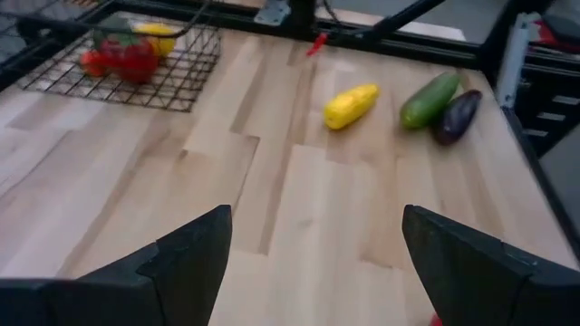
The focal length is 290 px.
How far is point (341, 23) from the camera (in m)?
0.59
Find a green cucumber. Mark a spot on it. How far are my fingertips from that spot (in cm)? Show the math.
Where the fingertips would meet: at (319, 217), depth ≈ 11.0 cm
Green cucumber: at (421, 109), depth ≈ 40.0 cm
Forward = object depth - fingertip depth = 40.0 - 11.0 = 29.0 cm
Right of the fingertips ≈ 16.7 cm
Down from the fingertips ≈ -9.7 cm
Straight-line distance = sqrt(forward^2 + right^2 + down^2) = sqrt(29.0^2 + 16.7^2 + (-9.7)^2) = 34.8 cm
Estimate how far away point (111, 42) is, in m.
0.39
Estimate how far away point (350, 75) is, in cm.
50.1
